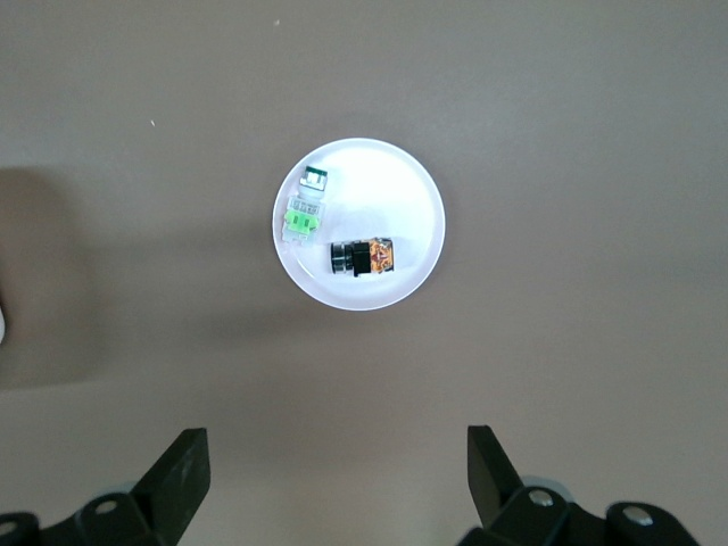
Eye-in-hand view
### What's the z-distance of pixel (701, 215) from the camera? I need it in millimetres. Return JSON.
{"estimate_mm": 481}

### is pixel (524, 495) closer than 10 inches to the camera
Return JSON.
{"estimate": true}

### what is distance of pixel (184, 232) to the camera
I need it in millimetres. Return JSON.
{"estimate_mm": 491}

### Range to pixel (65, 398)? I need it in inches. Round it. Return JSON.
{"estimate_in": 21}

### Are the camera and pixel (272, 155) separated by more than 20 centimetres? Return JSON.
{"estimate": true}

